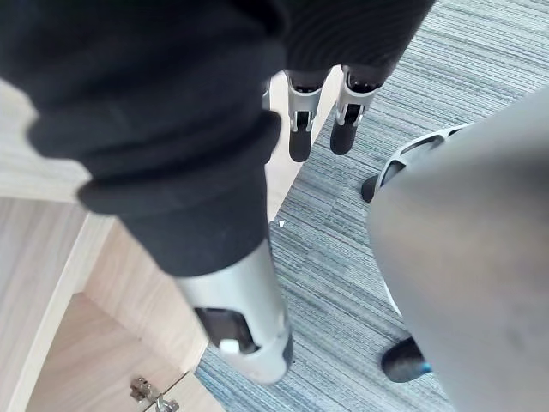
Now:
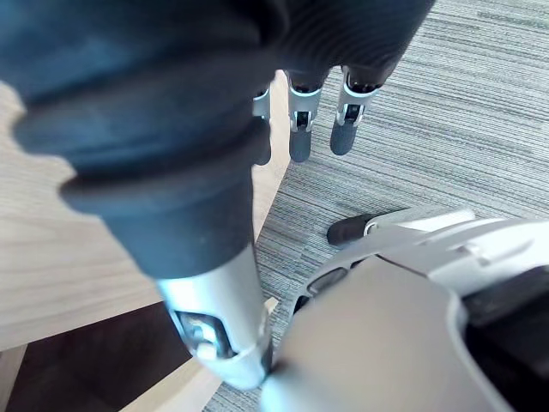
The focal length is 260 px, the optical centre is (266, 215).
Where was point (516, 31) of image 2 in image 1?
out of view
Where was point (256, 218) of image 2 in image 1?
[290, 167]
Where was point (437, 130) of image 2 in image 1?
[489, 87]
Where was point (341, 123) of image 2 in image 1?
on the gripper
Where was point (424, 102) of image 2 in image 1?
[477, 56]
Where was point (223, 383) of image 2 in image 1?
hidden
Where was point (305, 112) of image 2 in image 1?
on the gripper
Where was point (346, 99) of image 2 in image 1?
on the gripper
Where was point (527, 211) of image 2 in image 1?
out of view
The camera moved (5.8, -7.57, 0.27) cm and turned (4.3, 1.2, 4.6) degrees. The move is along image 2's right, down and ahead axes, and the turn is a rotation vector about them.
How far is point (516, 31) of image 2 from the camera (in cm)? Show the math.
In image 1: out of view, so can't triangulate
Estimated depth ≈ 51.8 cm
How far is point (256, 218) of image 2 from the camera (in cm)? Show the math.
In image 1: (290, 167)
Lens distortion: small
Corrected for the turn = (290, 167) rotated by (-4.3, -1.2, -4.6) degrees = (281, 185)
Disparity in y = 185 - 218 = -33 px
Pixels from centre = 185 - 215 = -30 px
Depth = (focal length · move down - pixels from centre · move ahead) / disparity = (260 · (-7.57) - (-30) · 0.27) / (-33) = (-1968.2 - (-8.1)) / (-33) = -1960.1 / (-33) = 59.4 cm
